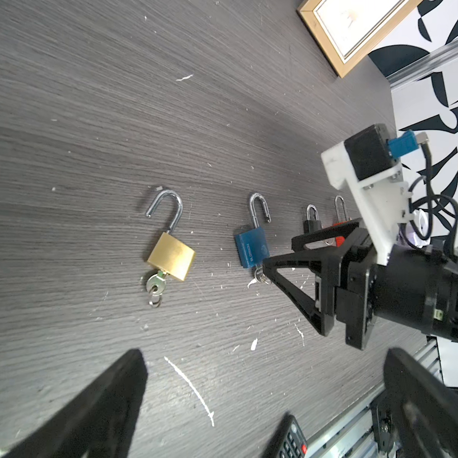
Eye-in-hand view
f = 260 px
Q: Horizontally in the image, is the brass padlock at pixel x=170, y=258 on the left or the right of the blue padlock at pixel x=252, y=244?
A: left
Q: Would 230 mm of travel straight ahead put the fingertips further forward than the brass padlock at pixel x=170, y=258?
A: Yep.
